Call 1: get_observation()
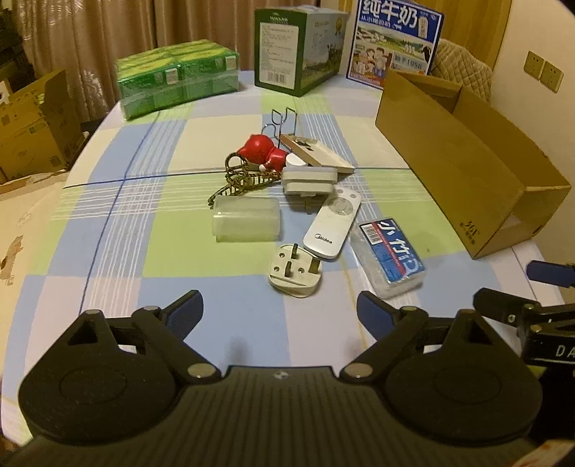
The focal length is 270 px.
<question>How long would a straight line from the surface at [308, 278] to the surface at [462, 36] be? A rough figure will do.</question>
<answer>around 0.96 m</answer>
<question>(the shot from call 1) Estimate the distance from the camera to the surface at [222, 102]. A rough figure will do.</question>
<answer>around 0.51 m</answer>
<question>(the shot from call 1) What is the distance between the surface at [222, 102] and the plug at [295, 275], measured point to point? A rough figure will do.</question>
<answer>around 0.43 m</answer>
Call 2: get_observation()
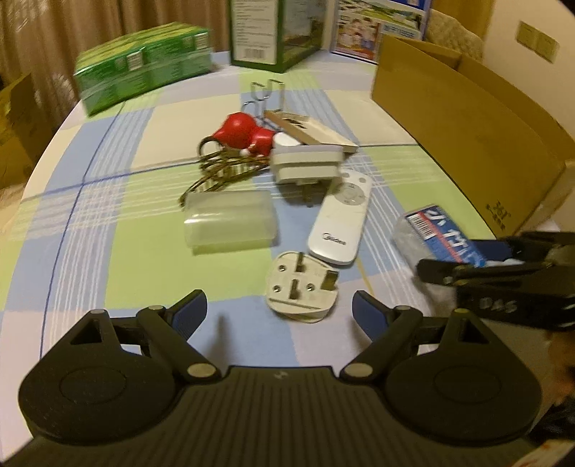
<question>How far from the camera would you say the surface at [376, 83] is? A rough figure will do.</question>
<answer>around 0.39 m</answer>
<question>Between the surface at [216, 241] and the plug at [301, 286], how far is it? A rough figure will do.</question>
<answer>around 0.08 m</answer>
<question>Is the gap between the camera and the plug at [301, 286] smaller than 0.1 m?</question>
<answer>no</answer>
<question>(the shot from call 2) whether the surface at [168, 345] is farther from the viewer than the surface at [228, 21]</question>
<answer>no</answer>
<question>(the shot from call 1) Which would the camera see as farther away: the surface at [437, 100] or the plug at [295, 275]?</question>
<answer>the surface at [437, 100]</answer>
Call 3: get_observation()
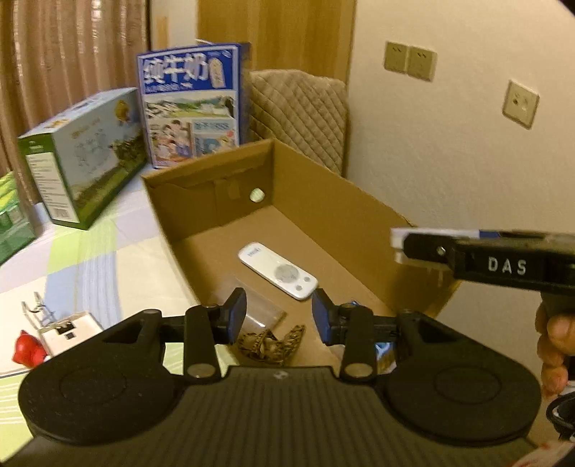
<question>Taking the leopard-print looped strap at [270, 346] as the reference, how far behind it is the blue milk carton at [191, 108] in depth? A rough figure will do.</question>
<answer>around 0.23 m</answer>
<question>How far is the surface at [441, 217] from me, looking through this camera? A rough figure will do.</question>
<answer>around 0.68 m</answer>
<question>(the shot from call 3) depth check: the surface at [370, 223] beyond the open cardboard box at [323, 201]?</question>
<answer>no</answer>
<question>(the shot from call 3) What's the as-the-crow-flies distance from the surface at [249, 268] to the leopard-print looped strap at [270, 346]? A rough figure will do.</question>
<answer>around 0.14 m</answer>
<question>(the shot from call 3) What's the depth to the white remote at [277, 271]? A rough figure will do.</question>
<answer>around 0.35 m</answer>
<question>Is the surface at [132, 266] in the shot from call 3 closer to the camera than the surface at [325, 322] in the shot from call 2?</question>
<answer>no</answer>
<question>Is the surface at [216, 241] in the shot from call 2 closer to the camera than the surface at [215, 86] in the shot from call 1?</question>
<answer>yes</answer>
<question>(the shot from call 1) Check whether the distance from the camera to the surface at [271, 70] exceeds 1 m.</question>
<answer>no</answer>
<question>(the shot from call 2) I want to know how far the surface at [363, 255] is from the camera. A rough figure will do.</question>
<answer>around 0.22 m</answer>
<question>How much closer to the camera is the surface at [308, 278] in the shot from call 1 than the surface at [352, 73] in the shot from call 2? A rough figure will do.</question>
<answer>0.25 m</answer>
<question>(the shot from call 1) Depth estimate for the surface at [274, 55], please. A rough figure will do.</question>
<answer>around 0.50 m</answer>
